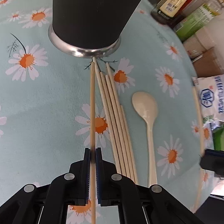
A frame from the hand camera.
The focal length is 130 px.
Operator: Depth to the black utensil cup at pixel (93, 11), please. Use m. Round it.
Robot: It's roughly 0.10m from the lens.
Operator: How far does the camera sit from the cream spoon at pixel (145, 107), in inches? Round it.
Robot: Around 7in.
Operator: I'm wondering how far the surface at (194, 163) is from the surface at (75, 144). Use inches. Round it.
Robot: Looks like 9in.
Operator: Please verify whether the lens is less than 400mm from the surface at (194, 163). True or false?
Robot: True.
